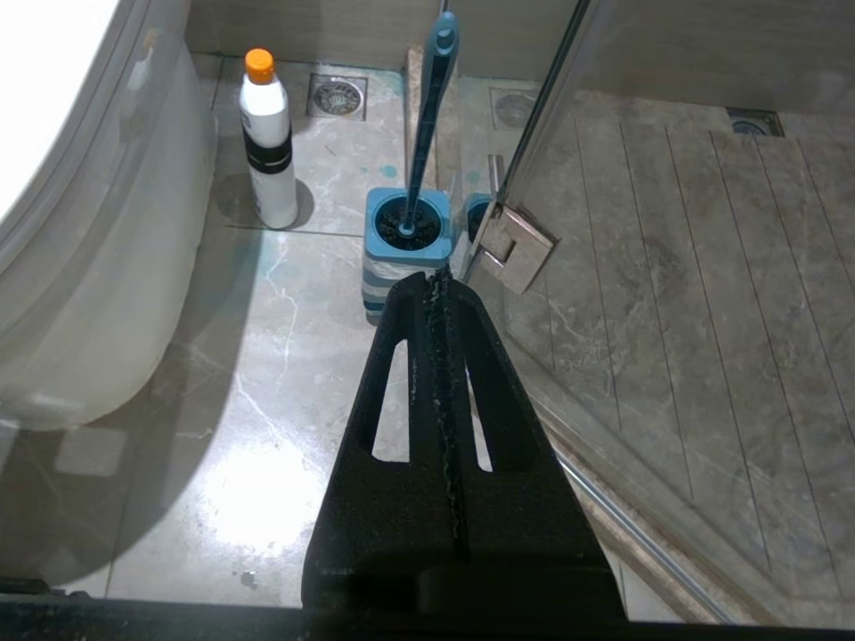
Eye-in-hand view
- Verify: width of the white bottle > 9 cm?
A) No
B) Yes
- A)
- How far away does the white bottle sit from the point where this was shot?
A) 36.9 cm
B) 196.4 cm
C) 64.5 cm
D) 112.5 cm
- C)
